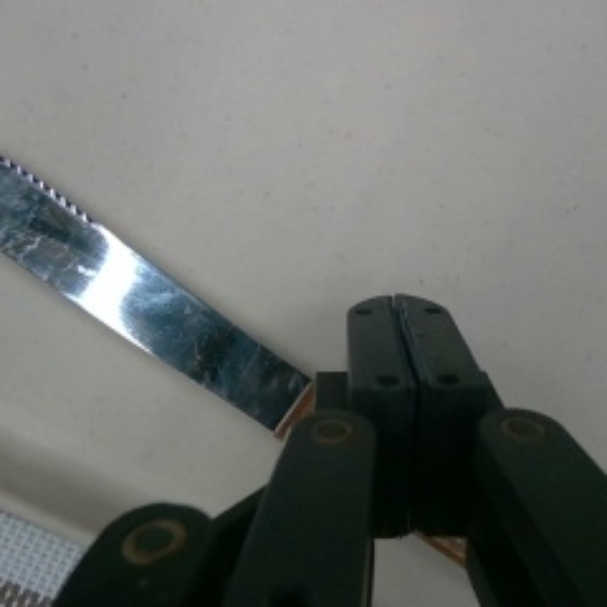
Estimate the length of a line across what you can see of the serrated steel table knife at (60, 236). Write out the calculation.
Actual size ≈ 1.5 cm
Endpoints: (33, 274), (79, 211)
Size in the image = √((79 − 33)² + (274 − 211)²) = 78 px
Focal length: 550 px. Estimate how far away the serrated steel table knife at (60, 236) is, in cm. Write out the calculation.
Distance from the camera = focal length × actual size / size in the image = 550 × 1.5 / 78 = 10.6 cm
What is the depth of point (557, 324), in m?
0.123
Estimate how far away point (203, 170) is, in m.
0.114
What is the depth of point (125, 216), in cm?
11.1
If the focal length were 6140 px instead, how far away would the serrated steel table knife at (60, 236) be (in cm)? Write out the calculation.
Distance from the camera = focal length × actual size / size in the image = 6140 × 1.5 / 78 = 118.1 cm
